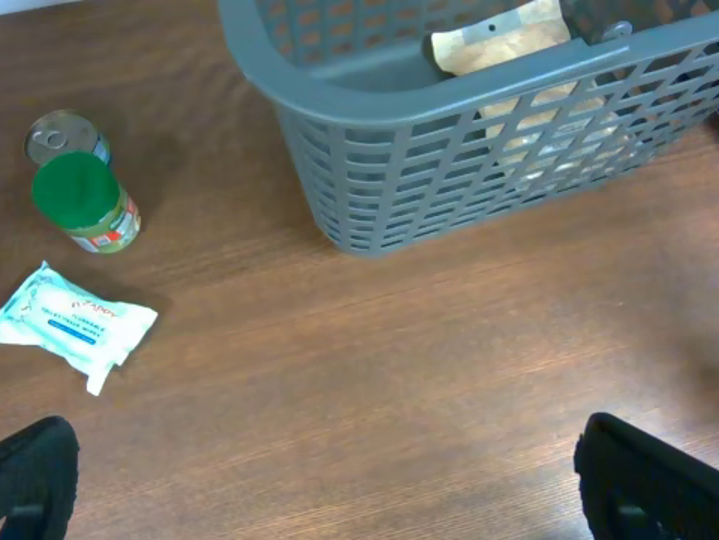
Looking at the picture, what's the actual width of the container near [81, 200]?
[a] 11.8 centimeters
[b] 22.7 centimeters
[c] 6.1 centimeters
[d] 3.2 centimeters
[c]
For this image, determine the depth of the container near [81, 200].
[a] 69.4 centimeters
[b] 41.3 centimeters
[b]
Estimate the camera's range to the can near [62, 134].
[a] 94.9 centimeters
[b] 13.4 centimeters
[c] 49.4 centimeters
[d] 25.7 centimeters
[c]
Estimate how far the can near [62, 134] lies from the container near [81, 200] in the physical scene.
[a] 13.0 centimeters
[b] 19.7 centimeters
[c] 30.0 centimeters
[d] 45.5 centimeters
[a]
